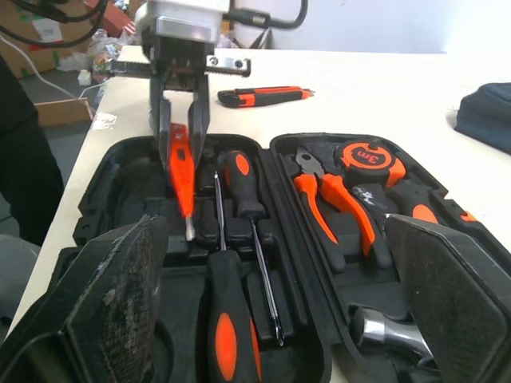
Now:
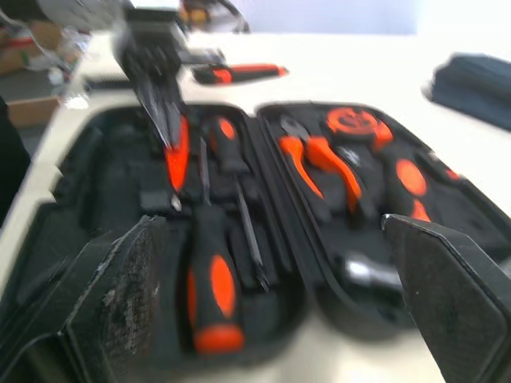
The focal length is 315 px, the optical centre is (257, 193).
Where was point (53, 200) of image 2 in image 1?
[75, 242]
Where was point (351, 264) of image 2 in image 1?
[366, 318]
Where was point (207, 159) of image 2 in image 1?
[221, 196]
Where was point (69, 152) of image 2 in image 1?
[89, 188]
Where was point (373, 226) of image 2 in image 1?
[388, 276]
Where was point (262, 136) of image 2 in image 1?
[276, 171]
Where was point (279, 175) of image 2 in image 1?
[293, 216]
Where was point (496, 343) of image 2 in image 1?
on the gripper
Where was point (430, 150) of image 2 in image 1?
[444, 190]
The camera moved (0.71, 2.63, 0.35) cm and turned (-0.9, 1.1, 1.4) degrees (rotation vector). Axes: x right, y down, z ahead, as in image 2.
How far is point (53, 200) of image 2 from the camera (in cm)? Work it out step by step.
Match in image 1: (75, 242)
Lens distortion: small
With the camera's turn undone = (75, 242) rotated by (0.9, -1.1, -1.4) degrees = (69, 242)
Disparity in y = 242 − 200 = 42 px
Pixels from centre = 242 − 193 = 49 px
Depth = (focal length × move down − pixels from centre × move ahead) / disparity = (315 × 2.63 − 49 × 0.35) / 42 = (828.45 − 17.15) / 42 = 811.3 / 42 = 19.3 cm
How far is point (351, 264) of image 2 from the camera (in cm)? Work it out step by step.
Match in image 1: (366, 318)
Lens distortion: small
With the camera's turn undone = (366, 318) rotated by (0.9, -1.1, -1.4) degrees = (362, 309)
Disparity in y = 309 − 264 = 45 px
Pixels from centre = 309 − 193 = 116 px
Depth = (focal length × move down − pixels from centre × move ahead) / disparity = (315 × 2.63 − 116 × 0.35) / 45 = (828.45 − 40.6) / 45 = 787.85 / 45 = 17.5 cm
